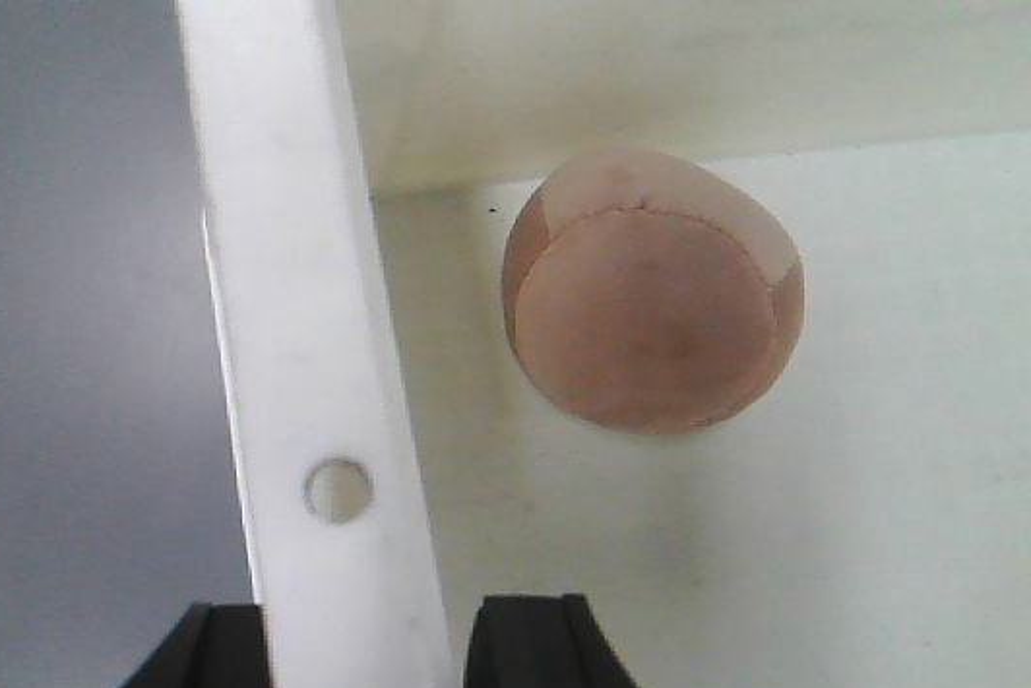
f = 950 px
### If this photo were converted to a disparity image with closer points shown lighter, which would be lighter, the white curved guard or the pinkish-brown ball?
the white curved guard

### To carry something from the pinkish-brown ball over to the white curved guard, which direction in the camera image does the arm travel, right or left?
left

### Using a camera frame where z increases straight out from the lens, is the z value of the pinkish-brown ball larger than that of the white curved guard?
yes

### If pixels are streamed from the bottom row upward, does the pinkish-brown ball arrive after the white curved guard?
yes

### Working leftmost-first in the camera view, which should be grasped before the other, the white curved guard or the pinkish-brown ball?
the white curved guard

